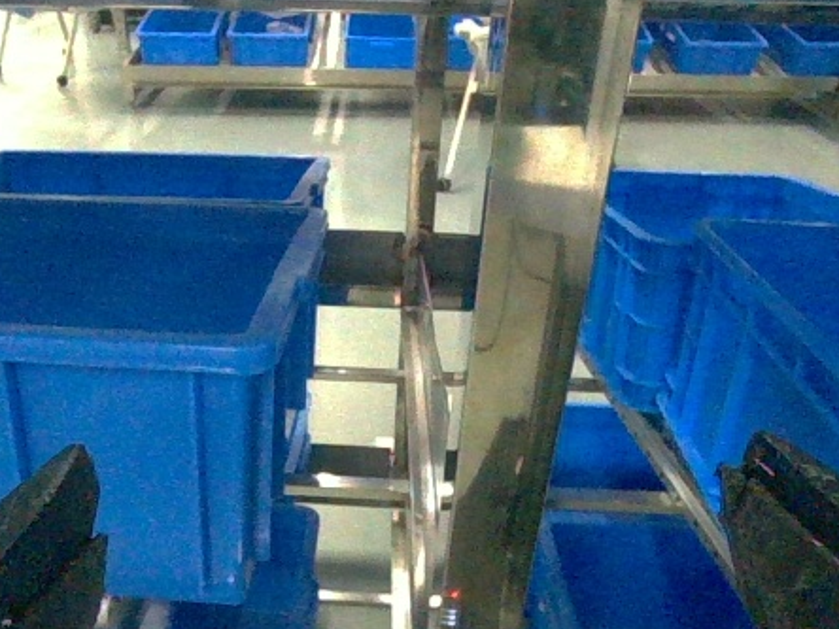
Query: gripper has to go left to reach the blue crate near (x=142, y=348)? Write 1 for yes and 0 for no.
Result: 1
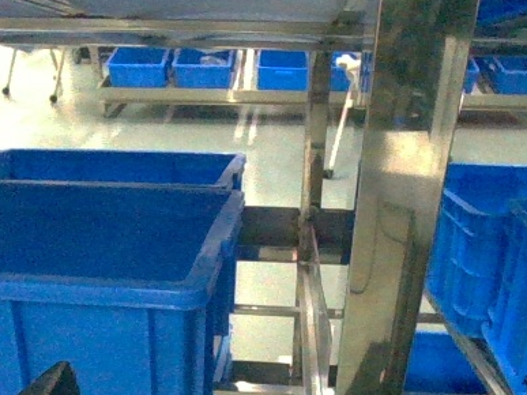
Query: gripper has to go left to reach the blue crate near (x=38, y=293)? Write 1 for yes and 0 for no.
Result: 1
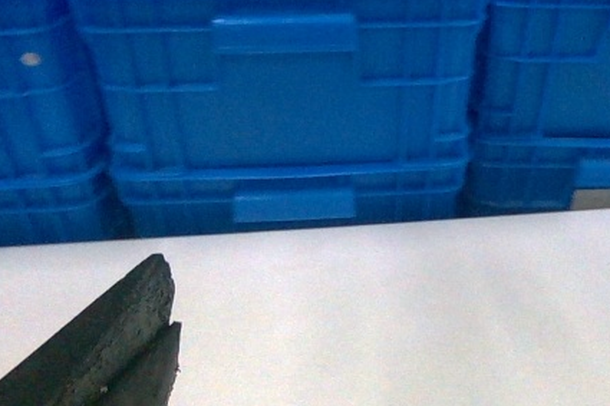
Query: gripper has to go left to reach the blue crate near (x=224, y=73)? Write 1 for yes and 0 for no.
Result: 1
